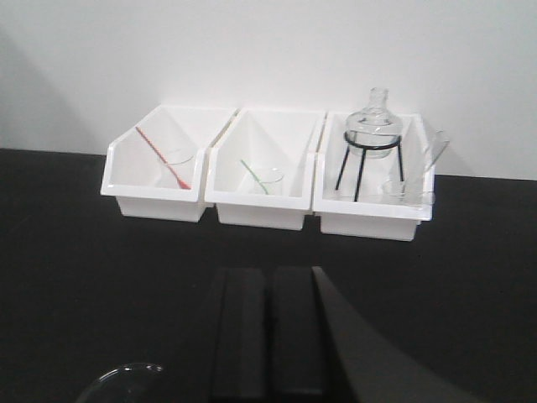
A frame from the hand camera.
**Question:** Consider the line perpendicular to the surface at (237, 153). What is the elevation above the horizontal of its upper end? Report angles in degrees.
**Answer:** 6

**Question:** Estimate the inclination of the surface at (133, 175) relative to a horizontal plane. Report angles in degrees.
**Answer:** 80

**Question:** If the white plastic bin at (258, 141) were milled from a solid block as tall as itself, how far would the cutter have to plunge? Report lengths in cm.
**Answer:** 10.4

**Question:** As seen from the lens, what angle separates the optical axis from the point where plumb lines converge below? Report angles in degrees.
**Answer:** 58

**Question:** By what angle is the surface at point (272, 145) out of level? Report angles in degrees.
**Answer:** 79

